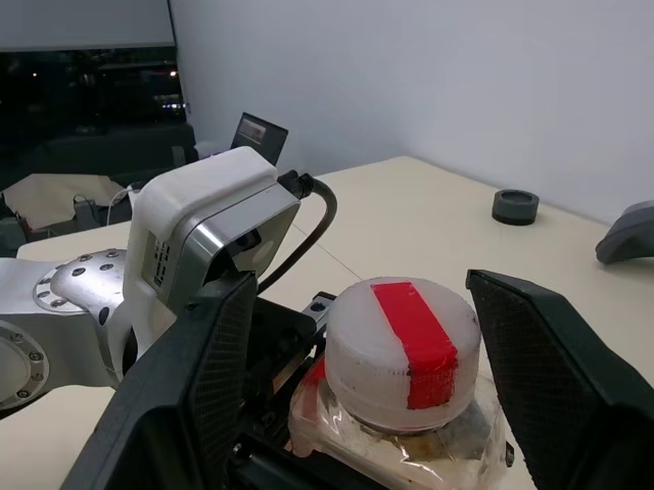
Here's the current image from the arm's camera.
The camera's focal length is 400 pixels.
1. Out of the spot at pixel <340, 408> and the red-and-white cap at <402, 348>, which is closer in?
red-and-white cap at <402, 348>
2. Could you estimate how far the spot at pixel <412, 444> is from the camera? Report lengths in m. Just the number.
0.093
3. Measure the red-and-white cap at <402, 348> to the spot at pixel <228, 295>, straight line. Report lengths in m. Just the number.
0.037
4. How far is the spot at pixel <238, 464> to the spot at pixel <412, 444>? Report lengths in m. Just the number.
0.056
